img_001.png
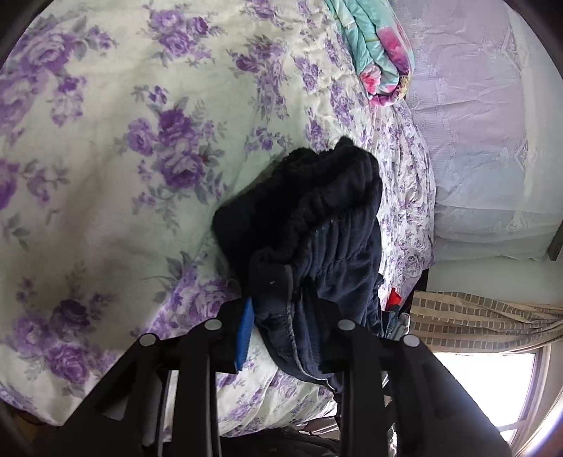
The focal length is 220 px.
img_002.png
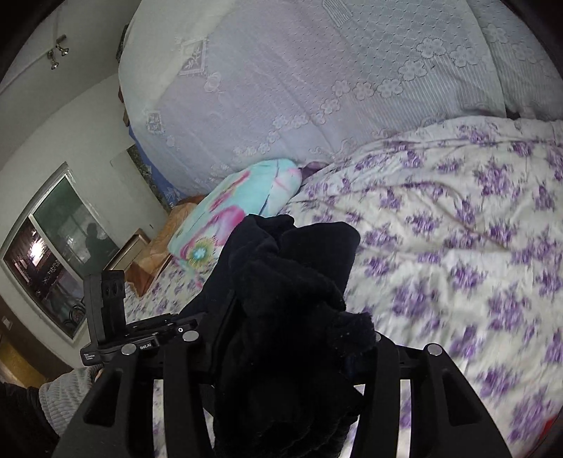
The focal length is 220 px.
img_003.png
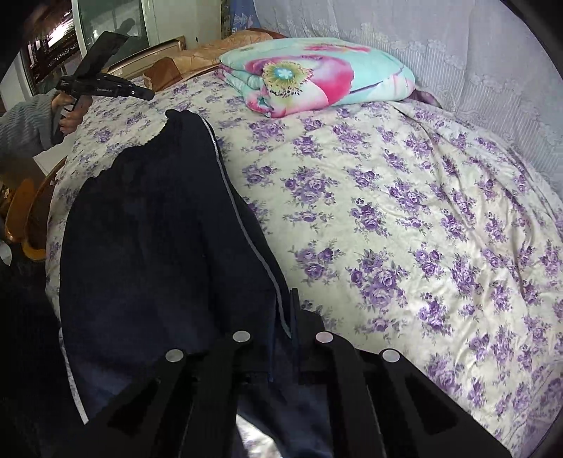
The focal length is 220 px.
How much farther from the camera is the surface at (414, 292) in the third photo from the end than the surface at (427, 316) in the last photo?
73.9 cm

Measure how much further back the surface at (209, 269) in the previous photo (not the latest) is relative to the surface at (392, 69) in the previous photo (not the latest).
22.7 cm

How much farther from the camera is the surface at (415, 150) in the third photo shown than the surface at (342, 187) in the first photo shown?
23.5 cm

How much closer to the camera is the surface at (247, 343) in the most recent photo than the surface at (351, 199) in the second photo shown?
36.7 cm

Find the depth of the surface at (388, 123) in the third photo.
39.0 cm

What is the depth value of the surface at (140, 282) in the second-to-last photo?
75.6 cm

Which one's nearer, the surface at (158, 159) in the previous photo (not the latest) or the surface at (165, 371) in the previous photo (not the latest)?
the surface at (165, 371) in the previous photo (not the latest)

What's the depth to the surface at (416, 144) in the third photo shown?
35.9 cm

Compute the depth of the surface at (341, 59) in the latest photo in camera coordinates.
34.2 cm

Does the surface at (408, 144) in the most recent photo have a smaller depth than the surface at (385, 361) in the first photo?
no

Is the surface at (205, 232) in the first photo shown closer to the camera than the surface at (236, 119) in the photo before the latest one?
yes

